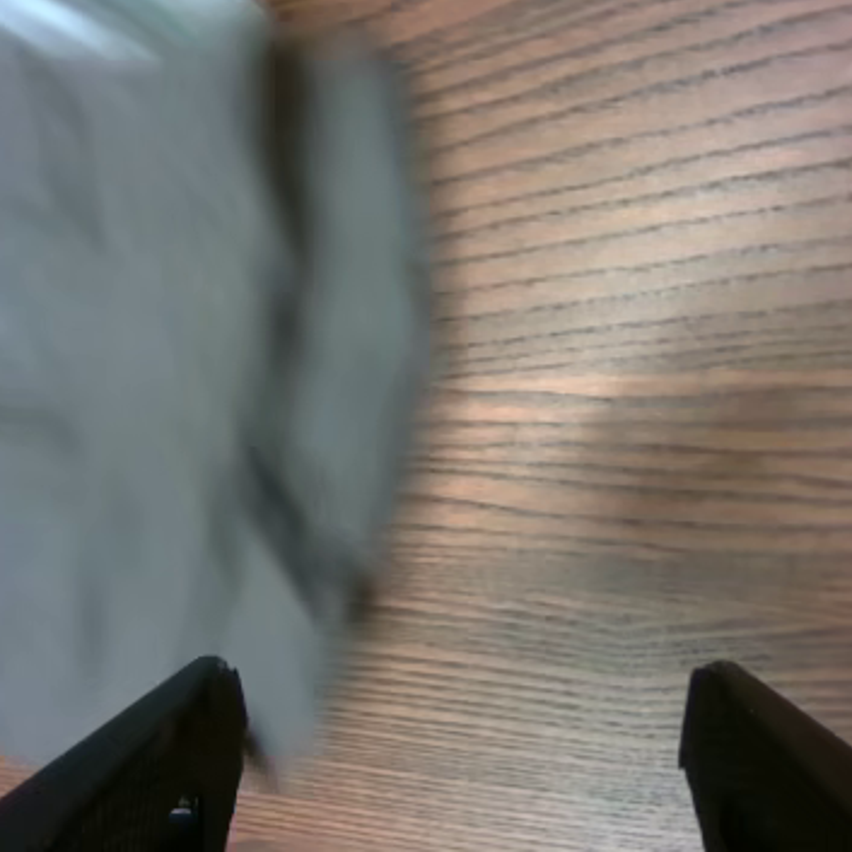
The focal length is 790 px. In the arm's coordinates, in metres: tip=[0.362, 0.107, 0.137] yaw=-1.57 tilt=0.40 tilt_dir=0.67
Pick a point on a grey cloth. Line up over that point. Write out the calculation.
Grey cloth: at (63, 271)
Going straight down, the gripper lands at: (589, 476)
Gap right in the picture ≈ -0.189 m
Gap up in the picture ≈ 0.063 m
Picture right, in the arm's axes = (cos(yaw), sin(yaw)) = (cos(-1.57), sin(-1.57)) = (0.001, -1.000)
Picture up, in the arm's axes = (-sin(yaw), cos(yaw)) = (1.000, 0.001)
Move = gap right × picture right + gap up × picture up = -0.189 × (0.001, -1.000) + 0.063 × (1.000, 0.001) = (0.063, 0.189) m
Target = tip + move = (0.362, 0.107) + (0.063, 0.189) = (0.425, 0.296) m
Distance to move = √(0.063² + 0.189²) = 0.199 m
Lined up already (within 0.02 m)? 0.199 ≥ 0.02, so no
